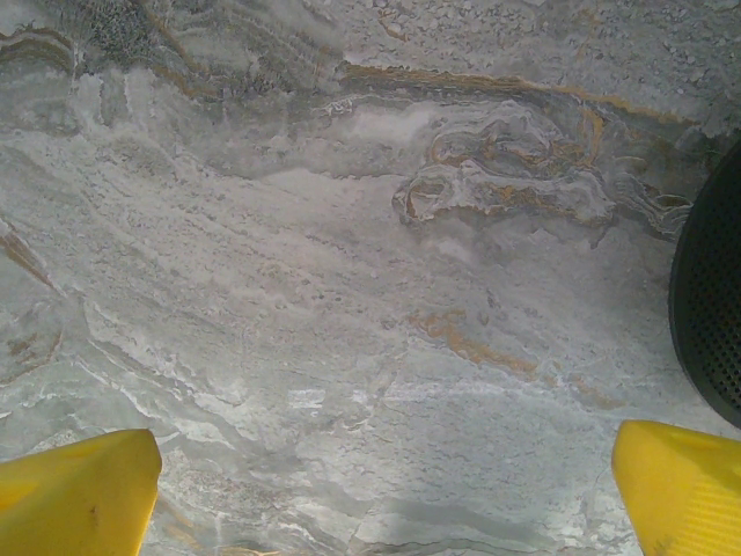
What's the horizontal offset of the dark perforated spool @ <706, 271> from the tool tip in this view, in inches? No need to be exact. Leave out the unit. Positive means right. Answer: 6
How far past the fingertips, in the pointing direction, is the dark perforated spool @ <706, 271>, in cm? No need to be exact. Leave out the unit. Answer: 13
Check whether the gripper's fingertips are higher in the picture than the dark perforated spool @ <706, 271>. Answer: no
